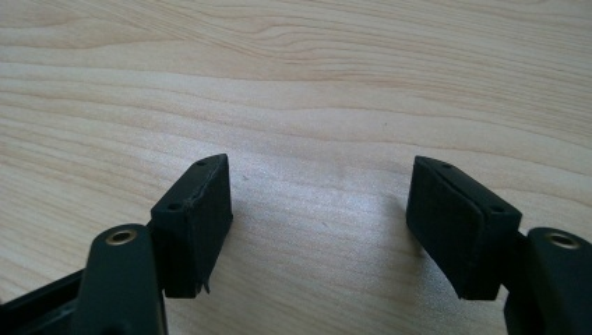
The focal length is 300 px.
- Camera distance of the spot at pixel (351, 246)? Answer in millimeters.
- 101 mm.
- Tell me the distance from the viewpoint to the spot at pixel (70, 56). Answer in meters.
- 0.142 m.
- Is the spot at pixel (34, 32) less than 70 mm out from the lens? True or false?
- False.
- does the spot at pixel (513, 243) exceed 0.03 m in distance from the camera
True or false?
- True.
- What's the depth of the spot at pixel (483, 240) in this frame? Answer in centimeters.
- 6.2 cm.
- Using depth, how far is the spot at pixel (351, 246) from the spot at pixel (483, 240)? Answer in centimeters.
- 4.6 cm.
